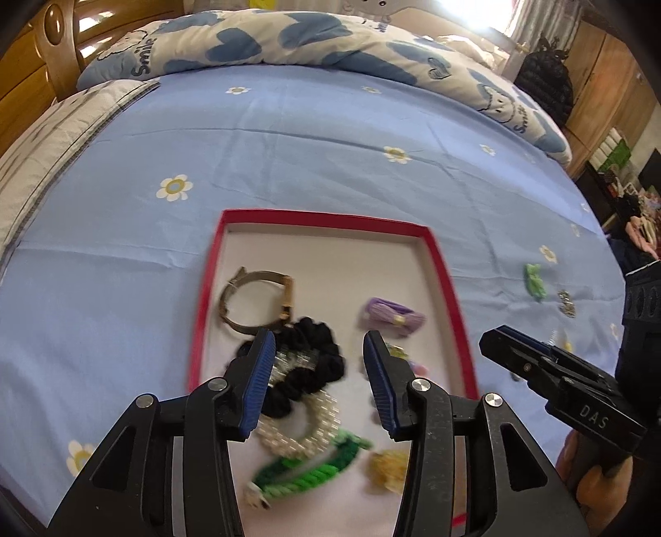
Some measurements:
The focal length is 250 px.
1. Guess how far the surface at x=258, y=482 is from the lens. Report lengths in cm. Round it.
12cm
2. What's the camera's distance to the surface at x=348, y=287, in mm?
227mm
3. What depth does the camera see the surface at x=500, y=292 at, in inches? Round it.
10in
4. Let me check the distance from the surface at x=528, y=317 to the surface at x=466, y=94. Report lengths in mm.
720mm
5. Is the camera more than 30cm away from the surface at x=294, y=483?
no
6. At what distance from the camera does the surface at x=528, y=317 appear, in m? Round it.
0.25m
